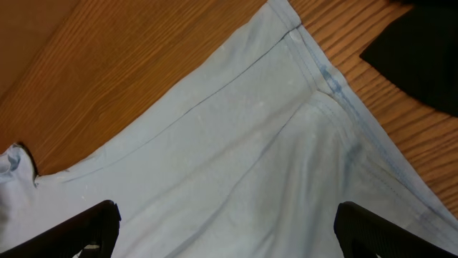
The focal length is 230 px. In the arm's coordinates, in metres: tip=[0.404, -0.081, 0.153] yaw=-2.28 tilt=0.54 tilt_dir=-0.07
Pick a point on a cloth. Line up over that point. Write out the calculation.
Cloth: pixel (260, 146)
Going straight down, the gripper lands at: (279, 161)
Offset right in the image: about -0.021 m
Offset up in the image: about 0.015 m
Image right, in the arm's axes = (cos(yaw), sin(yaw)) = (cos(-2.28), sin(-2.28)) = (-0.651, -0.759)
Image up, in the arm's axes = (-sin(yaw), cos(yaw)) = (0.759, -0.651)
Move = offset right * image right + offset up * image up = -0.021 * (-0.651, -0.759) + 0.015 * (0.759, -0.651) = (0.025, 0.006) m
Goal = tip + move = (0.404, -0.081) + (0.025, 0.006) = (0.429, -0.075) m
Distance to move = sqrt(0.025^2 + 0.006^2) = 0.026 m
Lined up to begin with (within 0.02 m)? 0.026 >= 0.02, so no
